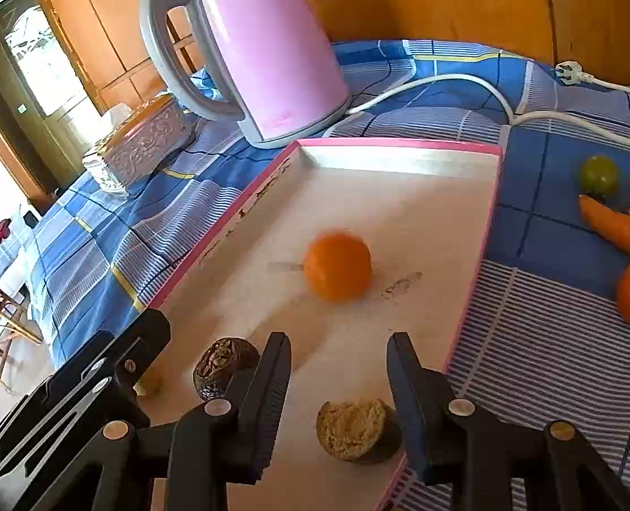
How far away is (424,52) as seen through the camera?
391 millimetres

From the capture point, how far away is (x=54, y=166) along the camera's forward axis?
306.3cm

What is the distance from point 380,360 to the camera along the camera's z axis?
174 millimetres

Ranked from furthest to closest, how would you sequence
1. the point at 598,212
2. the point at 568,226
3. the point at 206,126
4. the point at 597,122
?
the point at 206,126, the point at 597,122, the point at 568,226, the point at 598,212

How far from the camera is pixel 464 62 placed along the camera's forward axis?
1.208 ft

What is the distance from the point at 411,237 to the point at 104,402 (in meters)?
0.20

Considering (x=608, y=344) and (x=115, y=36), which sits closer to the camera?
(x=608, y=344)

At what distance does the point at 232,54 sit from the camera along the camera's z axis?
307 mm

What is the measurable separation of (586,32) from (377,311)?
1.364 feet

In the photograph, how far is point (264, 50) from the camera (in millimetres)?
308

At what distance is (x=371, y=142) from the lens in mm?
272

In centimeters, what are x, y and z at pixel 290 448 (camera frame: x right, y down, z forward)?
(-1.3, 9.8, 15.6)

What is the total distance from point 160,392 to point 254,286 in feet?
0.33

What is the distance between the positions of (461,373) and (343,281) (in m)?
0.08

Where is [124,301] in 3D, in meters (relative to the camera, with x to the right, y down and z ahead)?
(-0.180, 0.044, 0.291)

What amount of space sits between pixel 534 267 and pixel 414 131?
17.3 cm

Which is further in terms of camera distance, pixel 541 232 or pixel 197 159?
pixel 197 159

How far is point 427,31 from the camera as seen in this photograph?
387 millimetres

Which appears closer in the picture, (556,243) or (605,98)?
(556,243)

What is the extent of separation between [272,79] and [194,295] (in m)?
0.23

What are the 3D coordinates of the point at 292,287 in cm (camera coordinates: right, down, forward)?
(-1.5, 2.1, 23.0)

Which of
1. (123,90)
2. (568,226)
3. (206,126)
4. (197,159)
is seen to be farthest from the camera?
(123,90)

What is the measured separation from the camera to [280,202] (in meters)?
0.30
